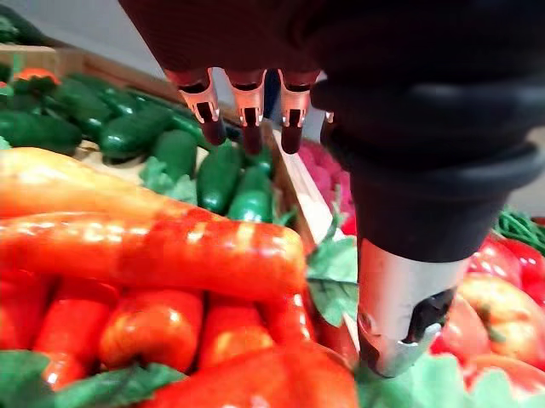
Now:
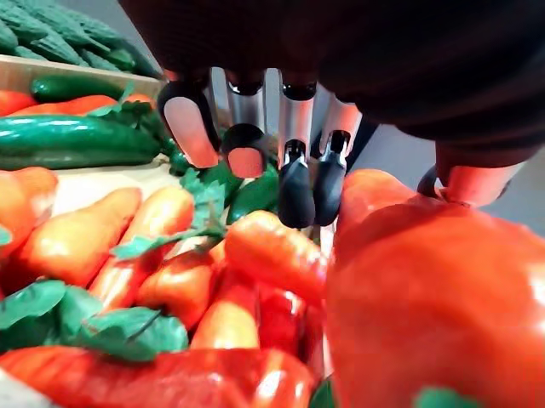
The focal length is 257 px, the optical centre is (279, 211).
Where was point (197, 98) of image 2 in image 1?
moved
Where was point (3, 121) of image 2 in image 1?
out of view
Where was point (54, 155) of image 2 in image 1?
out of view
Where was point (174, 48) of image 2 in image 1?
on the gripper
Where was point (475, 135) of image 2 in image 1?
on the gripper
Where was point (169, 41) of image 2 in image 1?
on the gripper
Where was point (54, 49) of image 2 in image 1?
out of view
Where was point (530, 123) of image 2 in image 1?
on the gripper
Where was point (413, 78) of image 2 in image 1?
on the gripper
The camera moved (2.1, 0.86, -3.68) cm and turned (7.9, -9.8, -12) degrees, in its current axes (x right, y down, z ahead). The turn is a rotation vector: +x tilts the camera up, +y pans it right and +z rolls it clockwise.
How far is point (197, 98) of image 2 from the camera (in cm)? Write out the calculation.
Same point in image 1: it moved, so can't triangulate
Estimated depth ~ 8.9 cm
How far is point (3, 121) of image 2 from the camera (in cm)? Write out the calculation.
Same point in image 1: out of view, so can't triangulate
Estimated depth ~ 21.0 cm
